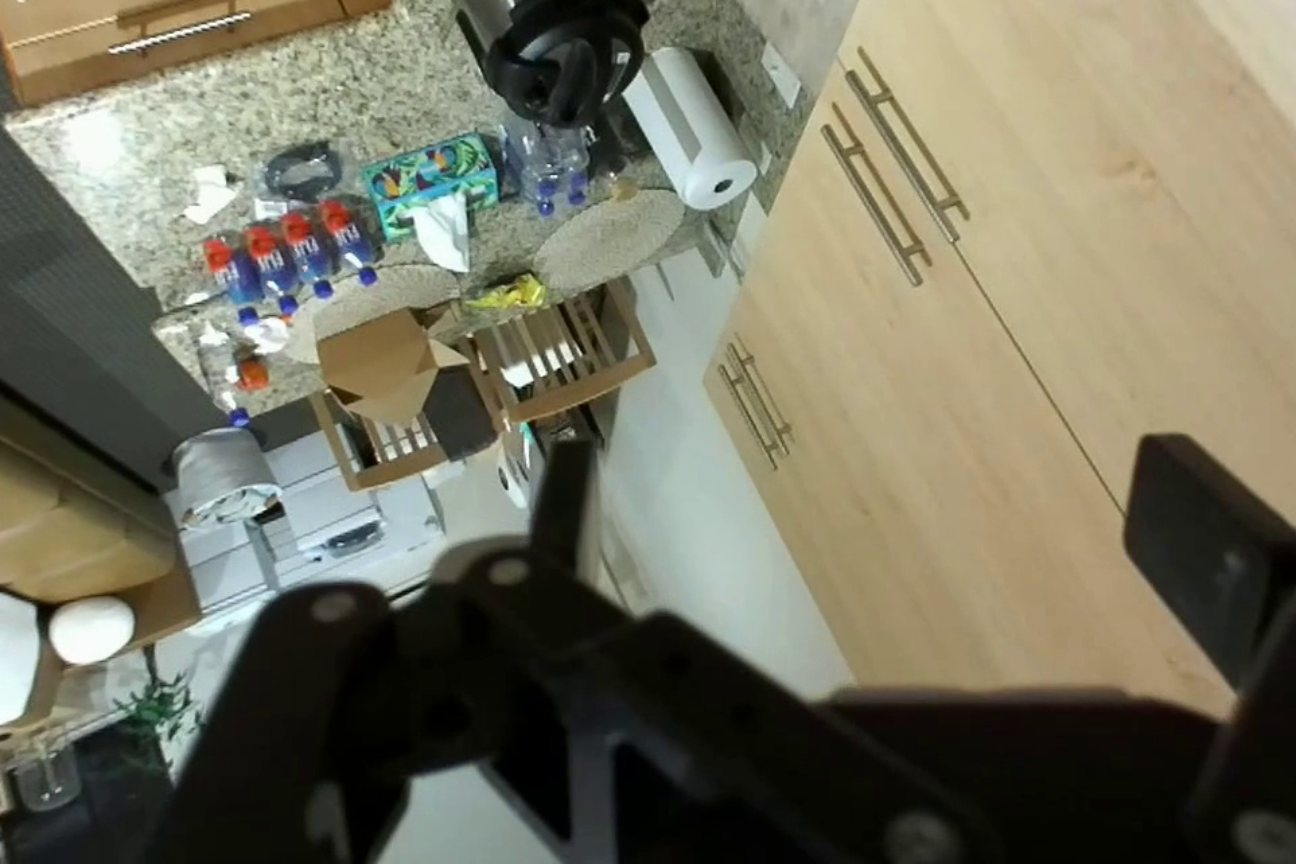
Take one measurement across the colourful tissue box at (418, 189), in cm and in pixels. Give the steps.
Actual size ≈ 22.7 cm
Edge pixels: (376, 205), (494, 161)
Size in pixels = √((494 - 376)² + (205 - 161)²) = 126 px
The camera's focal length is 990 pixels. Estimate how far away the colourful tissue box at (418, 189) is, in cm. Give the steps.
Distance = focal length × actual size / size in pixels = 990 × 22.7 / 126 = 178.4 cm
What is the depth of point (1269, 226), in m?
0.611
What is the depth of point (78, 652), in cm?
406.4
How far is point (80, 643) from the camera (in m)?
4.054
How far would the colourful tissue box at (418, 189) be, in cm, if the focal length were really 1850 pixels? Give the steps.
Distance = focal length × actual size / size in pixels = 1850 × 22.7 / 126 = 333.3 cm
